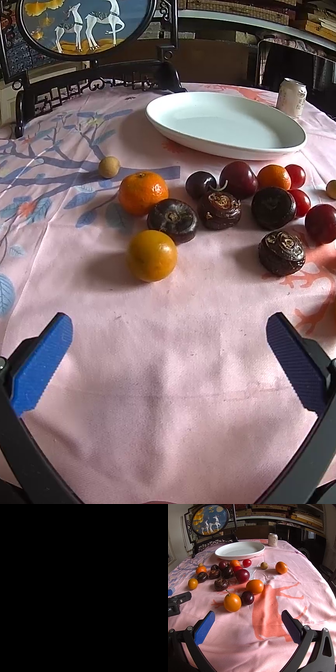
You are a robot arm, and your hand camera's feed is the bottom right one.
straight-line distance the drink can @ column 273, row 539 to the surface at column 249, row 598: 45.8cm
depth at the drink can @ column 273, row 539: 43.7cm
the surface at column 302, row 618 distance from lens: 13.3cm
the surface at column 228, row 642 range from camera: 11.1cm
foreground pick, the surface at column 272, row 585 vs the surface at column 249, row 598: The surface at column 249, row 598
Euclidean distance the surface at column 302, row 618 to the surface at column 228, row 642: 15.0cm
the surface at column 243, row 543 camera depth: 45.3cm
